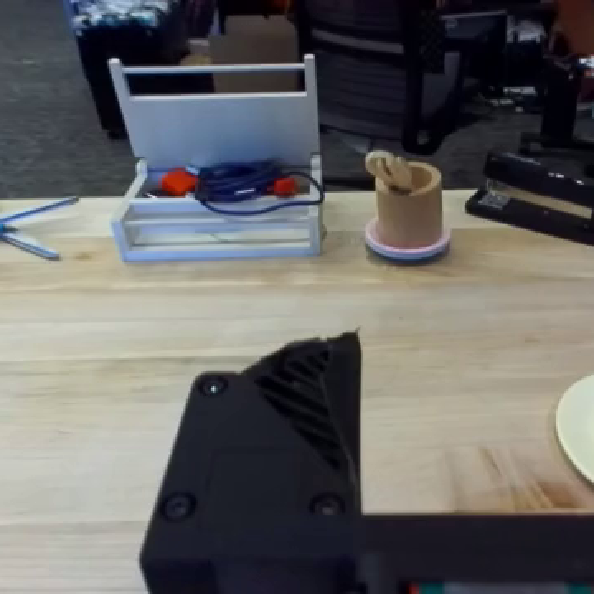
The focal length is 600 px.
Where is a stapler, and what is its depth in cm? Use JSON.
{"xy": [566, 202], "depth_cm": 56.2}
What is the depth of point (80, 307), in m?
0.497
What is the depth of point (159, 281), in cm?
52.7
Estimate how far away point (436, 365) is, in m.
0.434
